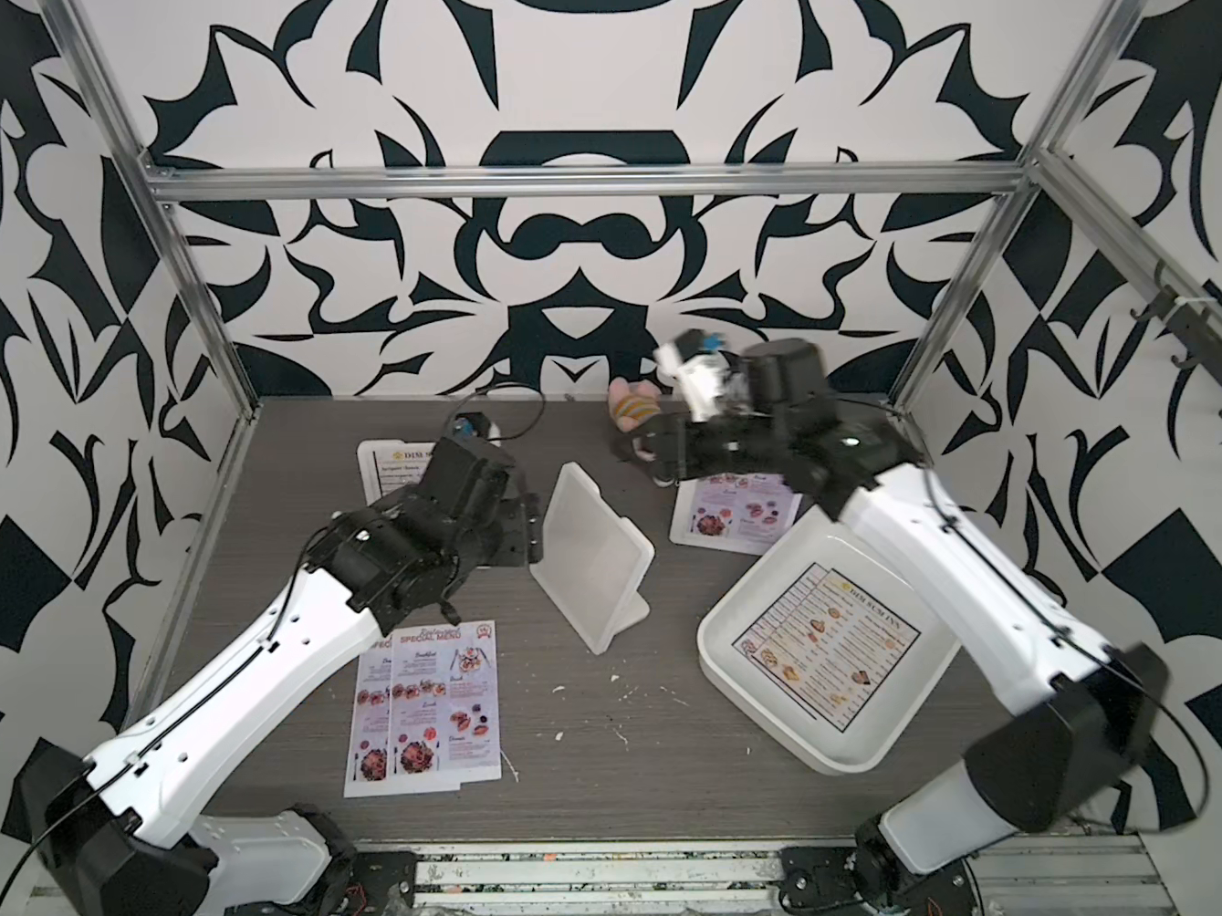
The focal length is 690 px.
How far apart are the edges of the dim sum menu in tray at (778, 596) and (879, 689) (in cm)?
16.8
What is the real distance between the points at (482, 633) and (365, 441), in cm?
30.4
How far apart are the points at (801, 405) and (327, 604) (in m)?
0.411
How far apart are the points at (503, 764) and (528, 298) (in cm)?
69.4
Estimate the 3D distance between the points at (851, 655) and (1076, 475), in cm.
36.0
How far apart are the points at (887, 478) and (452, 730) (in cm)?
59.7
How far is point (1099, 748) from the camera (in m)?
0.462
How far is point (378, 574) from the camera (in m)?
0.480
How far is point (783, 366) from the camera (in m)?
0.572
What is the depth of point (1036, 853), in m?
0.789
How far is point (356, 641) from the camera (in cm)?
47.7
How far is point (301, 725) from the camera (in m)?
0.872
